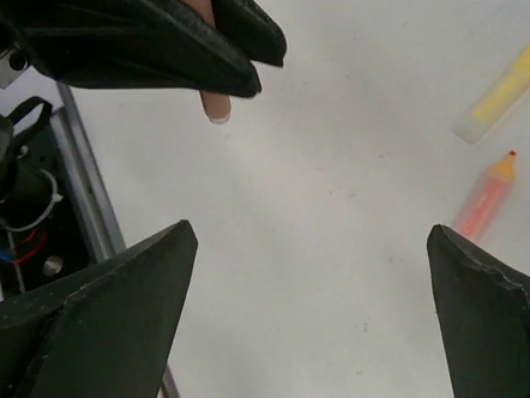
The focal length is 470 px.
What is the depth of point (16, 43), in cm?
16.3
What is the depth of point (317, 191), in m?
0.421
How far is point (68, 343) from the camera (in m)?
0.077
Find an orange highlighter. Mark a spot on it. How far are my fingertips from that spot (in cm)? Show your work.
Where the fingertips would meet: at (310, 235), depth ~ 14.9 cm
Orange highlighter: at (491, 191), depth ~ 37.4 cm
Ahead = object depth - fingertip depth = 37.4 - 14.9 = 22.5 cm
Right of the fingertips ~ 13.5 cm
Down from the fingertips ~ -1.0 cm
Straight-line distance = sqrt(ahead**2 + right**2 + down**2) = sqrt(22.5**2 + 13.5**2 + (-1.0)**2) = 26.3 cm
